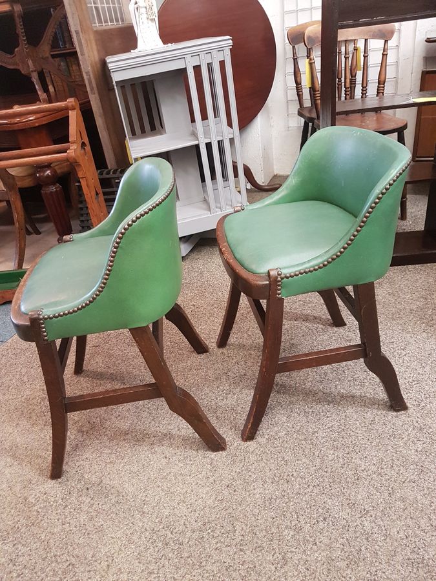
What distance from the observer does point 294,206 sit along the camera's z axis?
1.32 m

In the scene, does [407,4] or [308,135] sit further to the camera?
[308,135]

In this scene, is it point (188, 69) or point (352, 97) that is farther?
point (352, 97)

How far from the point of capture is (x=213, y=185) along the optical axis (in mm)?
2473

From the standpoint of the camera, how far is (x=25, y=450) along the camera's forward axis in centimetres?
133

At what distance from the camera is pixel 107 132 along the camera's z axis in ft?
7.74

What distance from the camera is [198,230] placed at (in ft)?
7.30

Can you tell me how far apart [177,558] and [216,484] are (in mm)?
203

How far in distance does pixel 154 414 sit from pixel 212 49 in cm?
158

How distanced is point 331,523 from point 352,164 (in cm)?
91

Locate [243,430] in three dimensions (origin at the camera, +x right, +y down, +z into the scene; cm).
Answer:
(8, 41, 125)

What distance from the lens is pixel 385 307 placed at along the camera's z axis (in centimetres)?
172

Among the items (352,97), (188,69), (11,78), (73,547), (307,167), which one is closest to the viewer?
(73,547)

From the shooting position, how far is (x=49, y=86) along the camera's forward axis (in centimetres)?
276

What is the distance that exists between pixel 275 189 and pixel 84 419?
203cm

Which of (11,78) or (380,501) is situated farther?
(11,78)

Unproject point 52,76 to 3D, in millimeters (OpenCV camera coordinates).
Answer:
(-1070, -1385, 2770)

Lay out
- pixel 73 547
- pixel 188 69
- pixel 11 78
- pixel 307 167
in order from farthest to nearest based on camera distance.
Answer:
pixel 11 78 → pixel 188 69 → pixel 307 167 → pixel 73 547

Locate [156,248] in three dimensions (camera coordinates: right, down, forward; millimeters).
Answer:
(-144, -98, 1004)

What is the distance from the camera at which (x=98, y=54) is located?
2252mm

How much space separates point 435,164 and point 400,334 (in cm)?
86

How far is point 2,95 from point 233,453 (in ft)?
10.5

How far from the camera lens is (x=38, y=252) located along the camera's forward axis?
8.82ft
